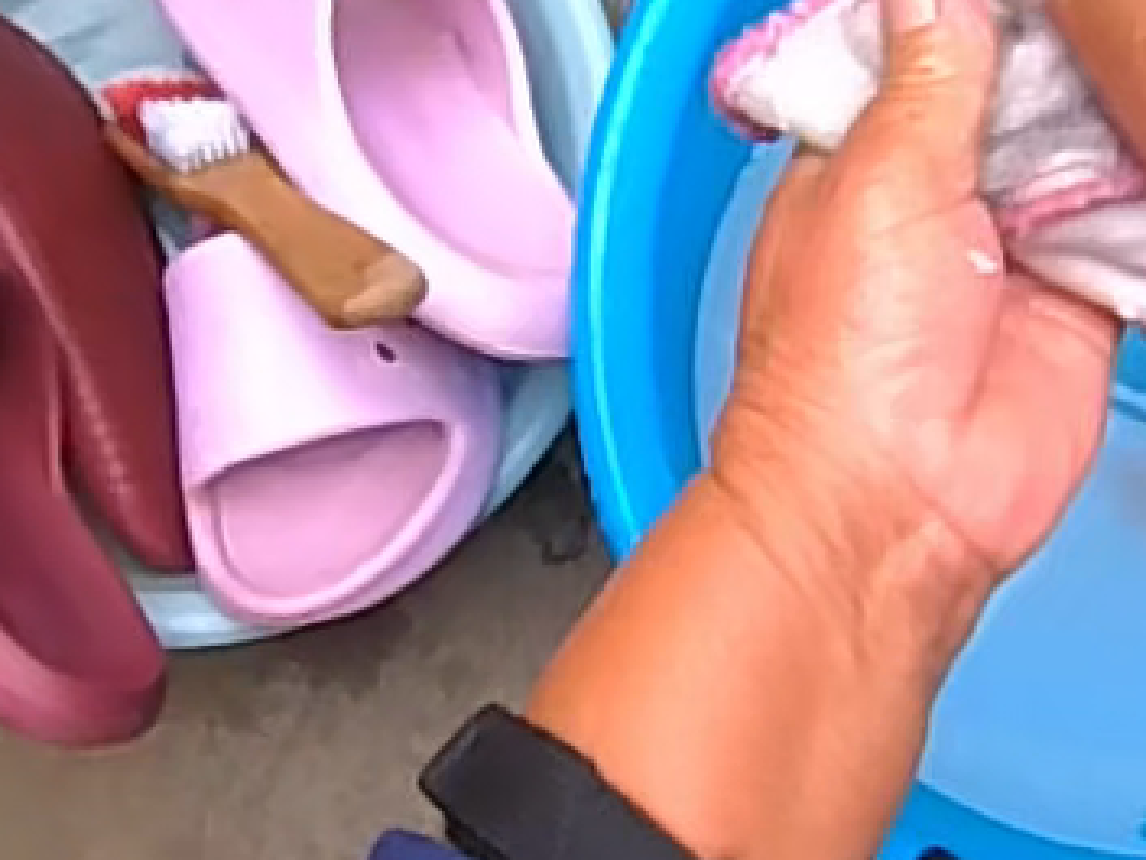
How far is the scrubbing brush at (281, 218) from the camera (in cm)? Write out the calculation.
Edge pixels: (108, 86), (409, 317)
Real size across the view: about 12.9 cm
Apparent size = sqrt((409 - 108)^2 + (317 - 86)^2) = 379 px
Focal length: about 1900 px
Depth = focal length * real size / apparent size = 1900 * 12.9 / 379 = 64.7 cm
